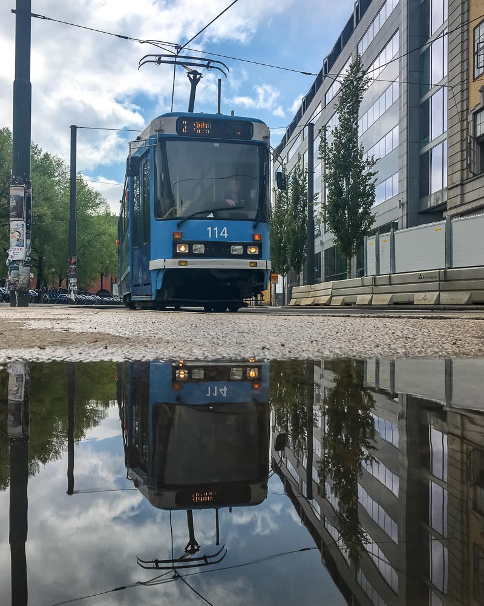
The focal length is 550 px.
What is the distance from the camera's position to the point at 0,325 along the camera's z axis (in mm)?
6395

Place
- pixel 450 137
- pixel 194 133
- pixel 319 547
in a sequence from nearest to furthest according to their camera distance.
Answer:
1. pixel 319 547
2. pixel 194 133
3. pixel 450 137

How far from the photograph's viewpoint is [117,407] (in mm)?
1974

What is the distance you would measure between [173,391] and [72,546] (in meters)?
1.33

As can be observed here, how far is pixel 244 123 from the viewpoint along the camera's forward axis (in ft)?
36.6

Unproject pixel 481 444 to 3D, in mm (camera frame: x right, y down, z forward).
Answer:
(632, 372, 1445)

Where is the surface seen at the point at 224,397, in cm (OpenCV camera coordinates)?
(-7, 36, 207)

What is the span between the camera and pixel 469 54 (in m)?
22.1

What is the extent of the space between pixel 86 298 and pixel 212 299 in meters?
44.5

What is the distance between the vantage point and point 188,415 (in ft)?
5.80

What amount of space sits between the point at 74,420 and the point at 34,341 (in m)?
2.86

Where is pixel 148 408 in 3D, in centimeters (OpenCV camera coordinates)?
(-32, 36, 189)

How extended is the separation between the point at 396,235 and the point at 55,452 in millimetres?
18996

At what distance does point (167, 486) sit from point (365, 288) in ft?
61.5

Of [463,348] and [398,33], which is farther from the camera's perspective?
[398,33]

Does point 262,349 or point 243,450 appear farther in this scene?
point 262,349

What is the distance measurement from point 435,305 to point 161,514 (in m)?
14.8

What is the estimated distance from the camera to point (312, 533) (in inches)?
35.7

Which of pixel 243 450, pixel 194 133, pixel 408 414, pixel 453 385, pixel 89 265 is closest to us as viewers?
pixel 243 450

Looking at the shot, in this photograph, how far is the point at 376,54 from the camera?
31781mm

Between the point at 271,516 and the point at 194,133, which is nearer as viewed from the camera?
the point at 271,516

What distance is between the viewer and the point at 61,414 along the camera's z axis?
182cm

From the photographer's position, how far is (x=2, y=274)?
40.8m
